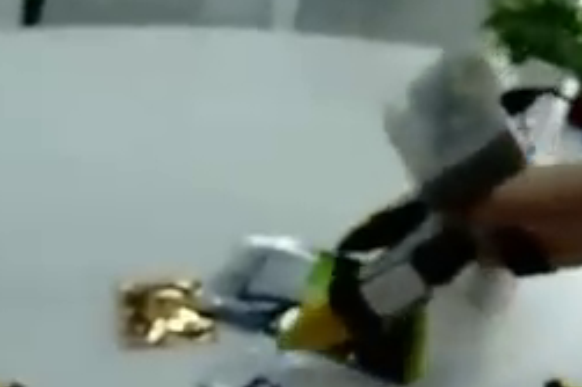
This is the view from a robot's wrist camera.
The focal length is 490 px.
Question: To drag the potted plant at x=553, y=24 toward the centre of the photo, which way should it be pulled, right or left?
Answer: Left

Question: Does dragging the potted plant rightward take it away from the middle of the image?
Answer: Yes

